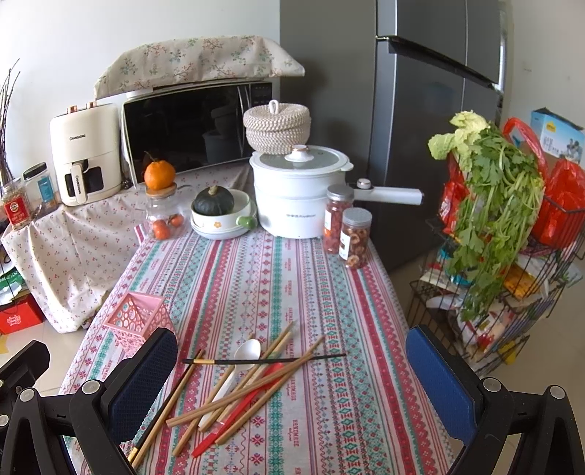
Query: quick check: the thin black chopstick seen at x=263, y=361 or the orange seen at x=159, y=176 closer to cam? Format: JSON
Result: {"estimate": "thin black chopstick"}
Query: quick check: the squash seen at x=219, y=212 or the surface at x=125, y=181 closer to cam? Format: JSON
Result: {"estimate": "squash seen at x=219, y=212"}
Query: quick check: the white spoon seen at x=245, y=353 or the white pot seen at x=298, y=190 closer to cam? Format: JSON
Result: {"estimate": "white spoon"}
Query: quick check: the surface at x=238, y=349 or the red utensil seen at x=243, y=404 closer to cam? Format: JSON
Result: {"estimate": "red utensil seen at x=243, y=404"}
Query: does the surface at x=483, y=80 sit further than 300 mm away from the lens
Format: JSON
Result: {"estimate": true}
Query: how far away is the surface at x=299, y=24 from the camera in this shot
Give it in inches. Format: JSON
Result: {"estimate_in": 30.0}
